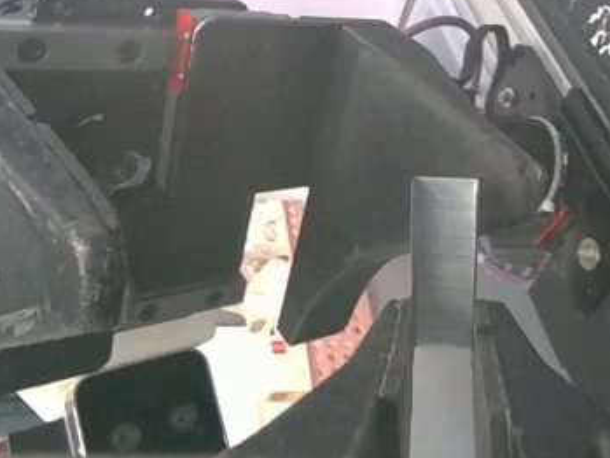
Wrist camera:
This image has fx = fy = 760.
<question>Is the staple strip near (441, 261) or point (60, 166) the nearer one? Return JSON.</question>
<answer>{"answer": "point (60, 166)"}</answer>
<question>How much is the distance from the staple strip near (441, 261) to point (27, 336), in cm? Return JSON.</question>
<answer>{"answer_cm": 6.8}</answer>
<question>Can you tell how far point (135, 91) is from the camera, in cm? Return JSON.</question>
<answer>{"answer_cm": 18.9}</answer>
<question>How far is point (135, 91) located from point (60, 166), in cm? Return JSON.</question>
<answer>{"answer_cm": 7.6}</answer>
